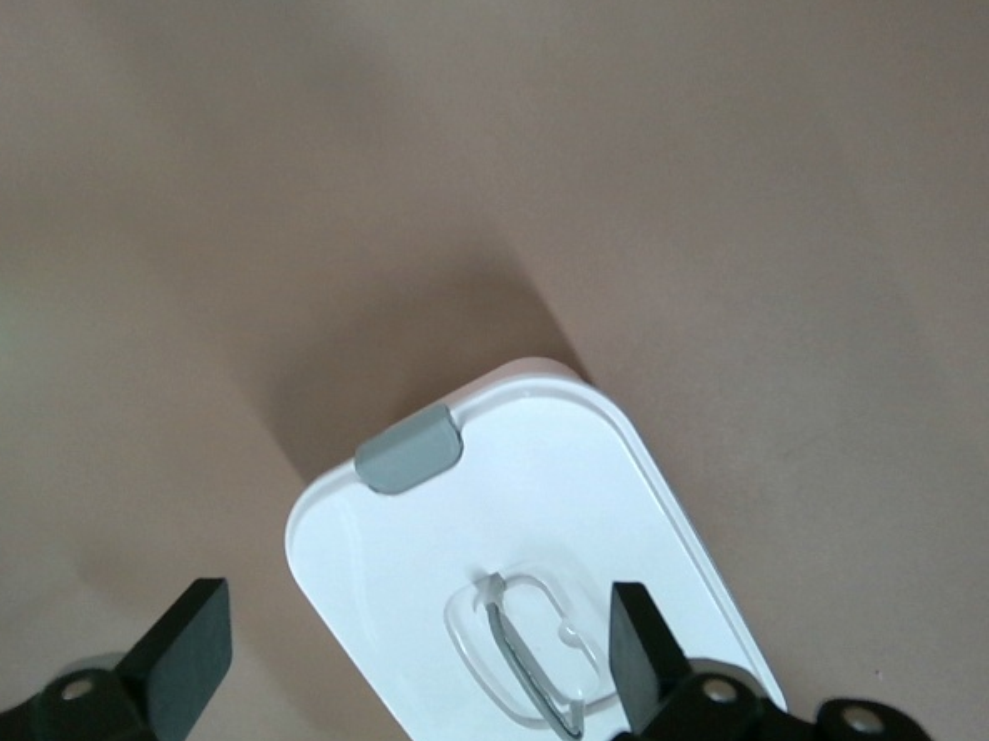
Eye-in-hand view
Prompt: vertical offset of the thin grey handle from the tool axis in the gripper's own frame?
(A) 174 millimeters up
(B) 174 millimeters down
Response: B

Prompt: Does the lid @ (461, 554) sit on the left-hand side of the gripper in this picture?
(A) Yes
(B) No
Response: B

Prompt: How far in front of the end effector tip, along its axis, is the lid?
(A) 226 millimeters
(B) 403 millimeters
Response: A

Prompt: left or right for the thin grey handle
(A) left
(B) right
Response: B

